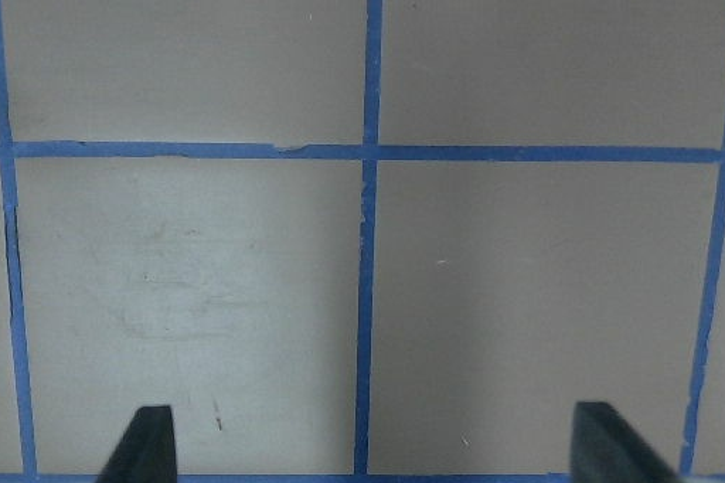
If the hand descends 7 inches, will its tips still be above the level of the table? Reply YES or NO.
YES

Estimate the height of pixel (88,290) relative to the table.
roughly 0.0 inches

